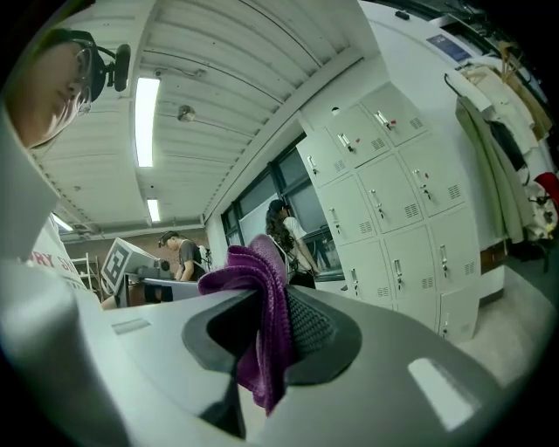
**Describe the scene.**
A gripper holds a purple cloth in a room with a white ribbed ceiling and tube lights. Pale lockers and hanging clothes are on the right, while a person wearing a headset leans in at the left. Two more people stand in the background near dark-framed windows.

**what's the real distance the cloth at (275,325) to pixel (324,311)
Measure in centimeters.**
5.0 centimeters

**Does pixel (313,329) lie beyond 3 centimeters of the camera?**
yep

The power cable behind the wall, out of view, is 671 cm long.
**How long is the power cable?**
671 cm

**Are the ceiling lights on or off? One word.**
On

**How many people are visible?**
Three people

